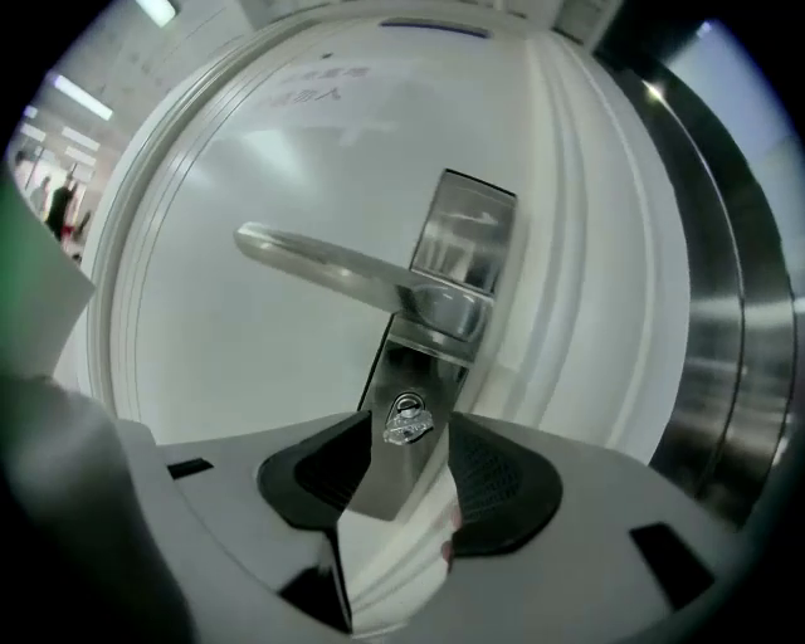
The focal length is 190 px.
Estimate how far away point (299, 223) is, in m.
0.15
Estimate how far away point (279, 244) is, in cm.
7.5
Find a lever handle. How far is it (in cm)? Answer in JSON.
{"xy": [328, 263], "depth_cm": 7.5}
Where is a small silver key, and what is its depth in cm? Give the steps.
Position in the image: (408, 419)
Opposite edges: (387, 413), (435, 426)
Size in the image = √((435 − 387)² + (426 − 413)²) = 50 px
Actual size ≈ 3.6 cm
Depth = focal length × actual size ÷ size in the image = 190 × 3.6 ÷ 50 = 13.7 cm
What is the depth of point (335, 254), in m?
0.07
